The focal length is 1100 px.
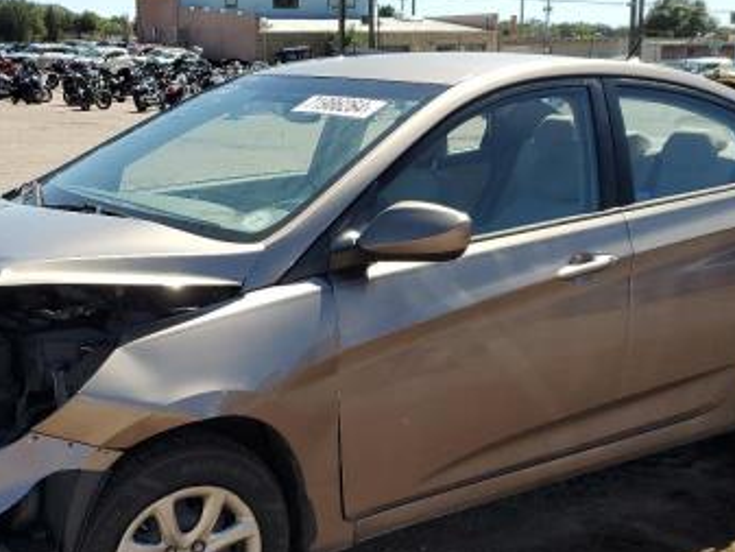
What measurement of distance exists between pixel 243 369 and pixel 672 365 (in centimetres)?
189

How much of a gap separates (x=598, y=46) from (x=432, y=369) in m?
80.6

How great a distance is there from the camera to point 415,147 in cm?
357

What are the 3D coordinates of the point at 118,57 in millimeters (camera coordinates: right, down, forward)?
(-12620, -11027, 56307)

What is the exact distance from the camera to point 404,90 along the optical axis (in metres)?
3.87

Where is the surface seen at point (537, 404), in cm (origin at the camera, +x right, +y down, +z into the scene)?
(58, 44, 377)

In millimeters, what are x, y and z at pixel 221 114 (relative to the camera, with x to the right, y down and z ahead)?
(-576, -632, 4372)

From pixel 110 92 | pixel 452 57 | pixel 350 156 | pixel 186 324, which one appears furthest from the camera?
pixel 110 92

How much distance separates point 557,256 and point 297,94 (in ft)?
3.84

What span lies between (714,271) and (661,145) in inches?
20.7

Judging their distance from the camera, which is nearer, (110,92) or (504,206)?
(504,206)

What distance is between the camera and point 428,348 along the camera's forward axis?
3.43 metres

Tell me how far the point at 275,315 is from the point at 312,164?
28.6 inches

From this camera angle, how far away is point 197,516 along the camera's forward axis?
10.1ft

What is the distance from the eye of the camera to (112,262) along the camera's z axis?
308cm

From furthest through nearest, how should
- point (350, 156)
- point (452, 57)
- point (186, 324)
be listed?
1. point (452, 57)
2. point (350, 156)
3. point (186, 324)

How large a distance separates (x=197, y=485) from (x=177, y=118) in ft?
6.38

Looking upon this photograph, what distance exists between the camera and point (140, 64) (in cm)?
4429

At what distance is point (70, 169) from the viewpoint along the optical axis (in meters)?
4.37

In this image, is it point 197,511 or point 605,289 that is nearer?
point 197,511

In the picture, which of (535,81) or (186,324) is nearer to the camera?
(186,324)

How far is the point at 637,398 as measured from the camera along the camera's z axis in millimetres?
4120

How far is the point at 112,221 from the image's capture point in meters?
3.51
